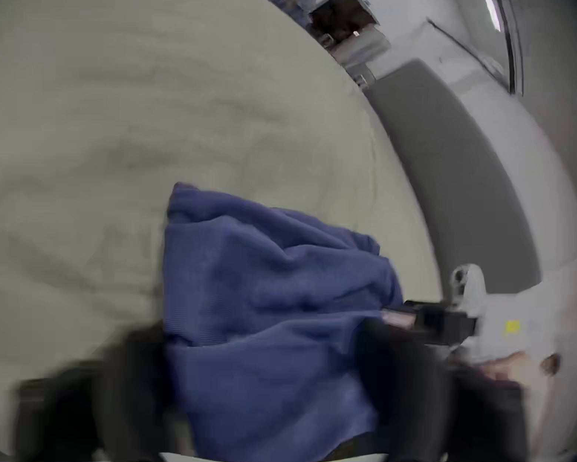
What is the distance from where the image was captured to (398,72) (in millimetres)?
1033

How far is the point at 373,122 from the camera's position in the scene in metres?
0.836

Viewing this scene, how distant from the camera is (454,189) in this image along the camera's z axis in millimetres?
761

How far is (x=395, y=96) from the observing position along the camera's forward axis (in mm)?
1042

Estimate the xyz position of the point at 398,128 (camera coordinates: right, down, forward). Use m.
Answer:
(0.636, -0.574, 1.017)

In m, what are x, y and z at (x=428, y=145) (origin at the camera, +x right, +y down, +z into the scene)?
(0.722, -0.421, 0.875)

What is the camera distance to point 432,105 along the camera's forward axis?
0.863 meters

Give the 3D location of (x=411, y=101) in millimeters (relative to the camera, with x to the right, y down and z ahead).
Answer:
(742, -745, 962)

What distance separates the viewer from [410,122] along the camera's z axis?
0.960 m

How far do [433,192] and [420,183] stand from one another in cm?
8.4

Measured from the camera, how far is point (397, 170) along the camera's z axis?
0.768m

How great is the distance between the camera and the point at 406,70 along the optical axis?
991 millimetres

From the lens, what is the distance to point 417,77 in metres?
0.935
